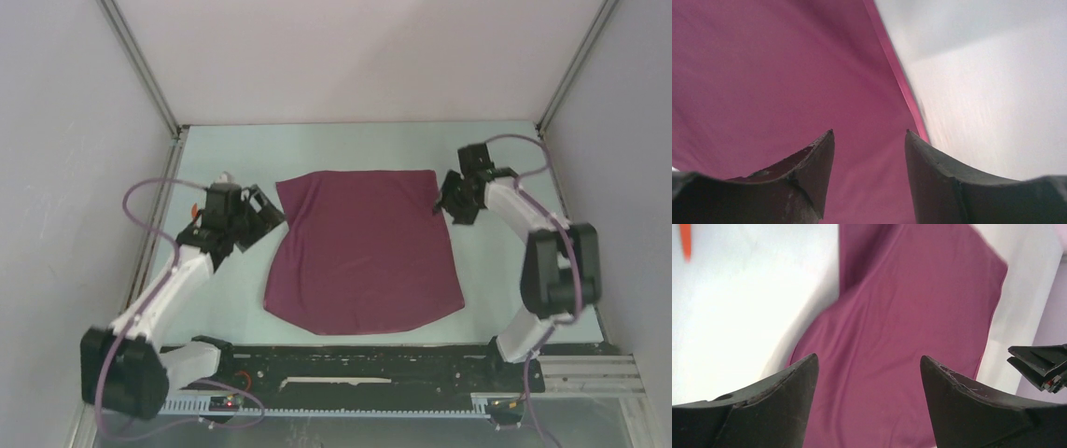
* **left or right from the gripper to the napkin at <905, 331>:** right
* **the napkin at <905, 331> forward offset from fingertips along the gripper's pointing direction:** 0.14 m
